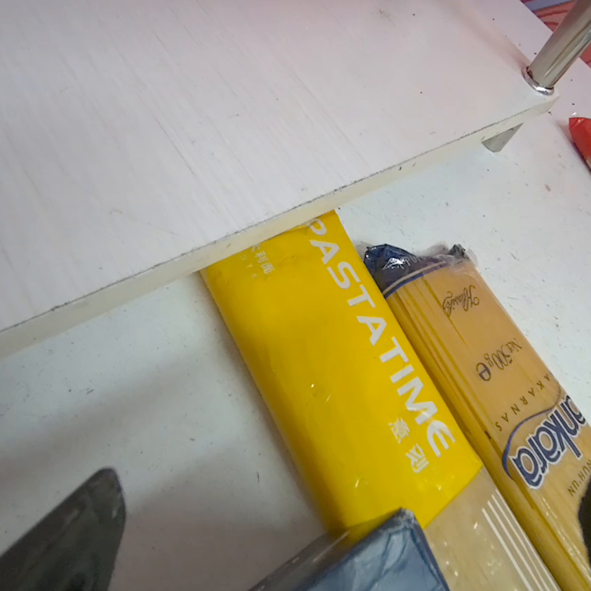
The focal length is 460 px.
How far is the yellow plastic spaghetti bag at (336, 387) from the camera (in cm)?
21.7
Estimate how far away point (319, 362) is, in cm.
20.5
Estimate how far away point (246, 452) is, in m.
0.20
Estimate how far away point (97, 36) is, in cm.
20.7
